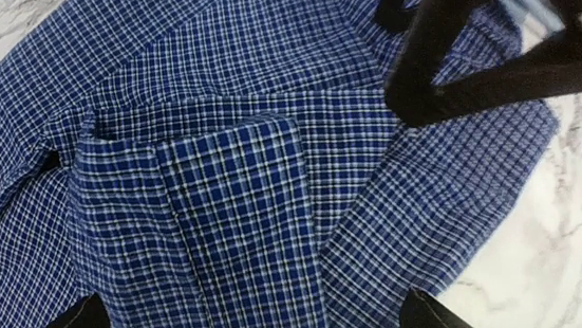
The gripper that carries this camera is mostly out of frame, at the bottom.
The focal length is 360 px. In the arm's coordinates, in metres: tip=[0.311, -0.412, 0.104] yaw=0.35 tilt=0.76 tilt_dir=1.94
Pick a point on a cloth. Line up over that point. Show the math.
Cloth: pixel (57, 184)
Where the gripper would land: (257, 296)
Offset right in the picture ≈ -0.110 m
Offset up in the picture ≈ 0.053 m
Picture right, in the arm's axes = (cos(yaw), sin(yaw)) = (cos(0.35), sin(0.35)) = (0.939, 0.343)
Picture up, in the arm's axes = (-sin(yaw), cos(yaw)) = (-0.343, 0.939)
Move = offset right × picture right + offset up × picture up = -0.110 × (0.939, 0.343) + 0.053 × (-0.343, 0.939) = (-0.121, 0.012) m
Goal = tip + move = (0.311, -0.412) + (-0.121, 0.012) = (0.190, -0.400) m
Distance to move = √((-0.121)² + 0.012²) = 0.122 m
Lined up before moving (within 0.02 m)? 0.122 ≥ 0.02, so no
